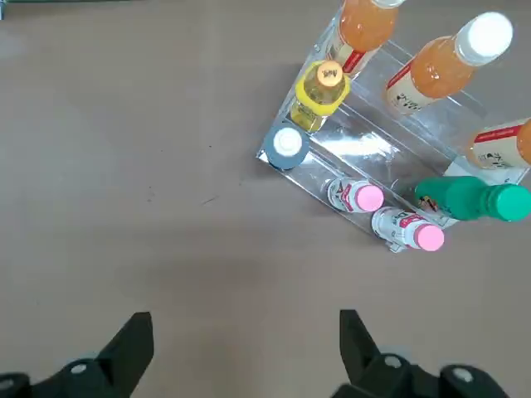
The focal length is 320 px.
Before grasping, in my camera's picture, do I need to go up or down to point straight at the green bottle at (463, 198)?
=> Up
What is the forward (approach-axis) distance from the jaw tips to the green bottle at (463, 198)?
=> Around 28.6 centimetres
Align with the green bottle at (463, 198): left or right?
=> Right
